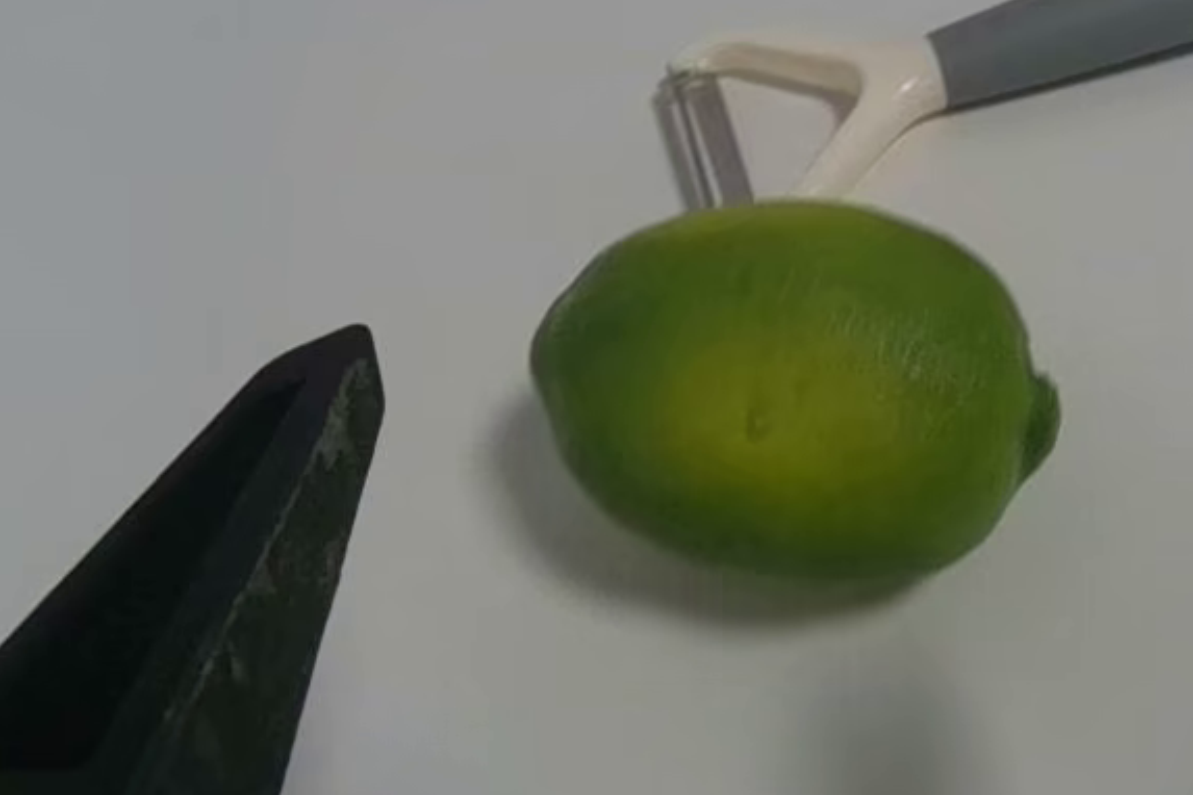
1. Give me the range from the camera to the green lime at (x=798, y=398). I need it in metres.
about 0.193 m
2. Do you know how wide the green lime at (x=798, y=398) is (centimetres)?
about 5.7 cm
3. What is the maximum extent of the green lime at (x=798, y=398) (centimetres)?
about 8.4 cm
